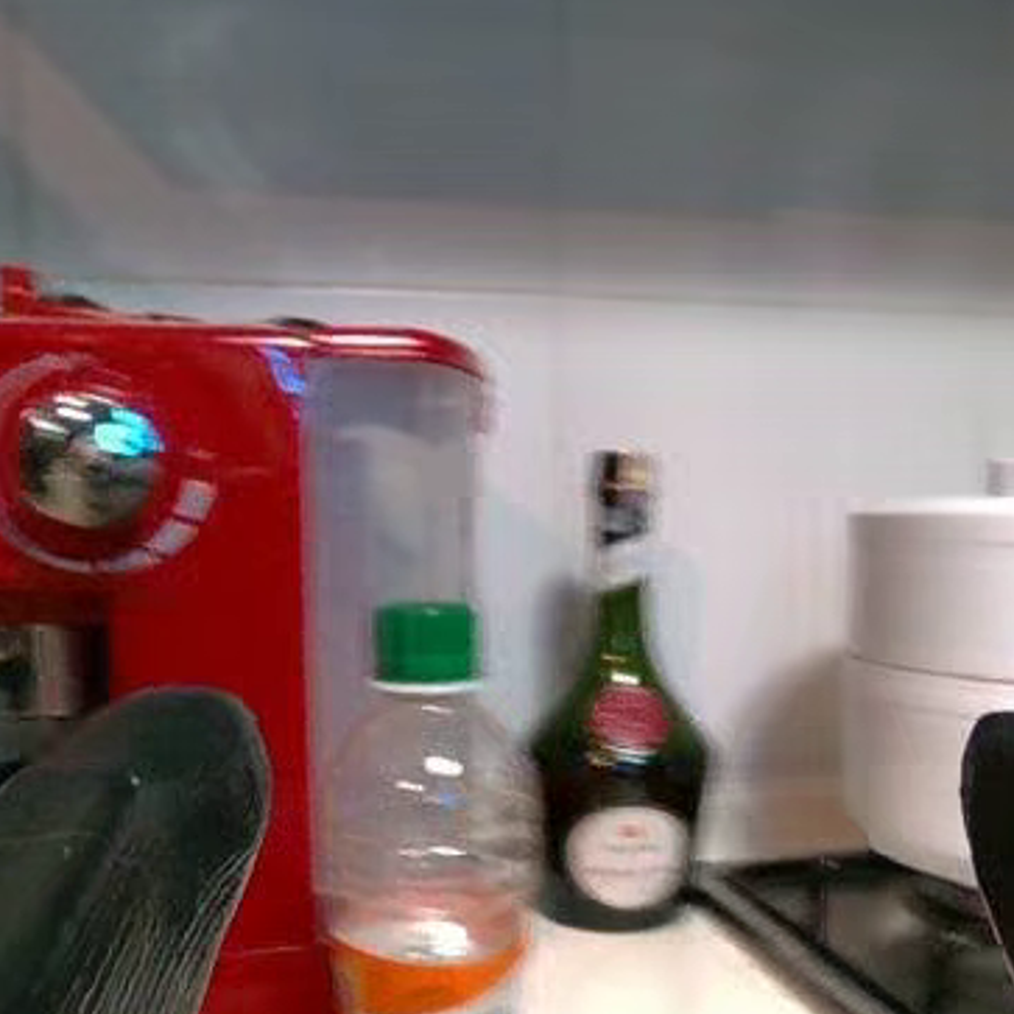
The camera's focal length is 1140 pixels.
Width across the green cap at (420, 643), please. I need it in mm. Roughly 26 mm.
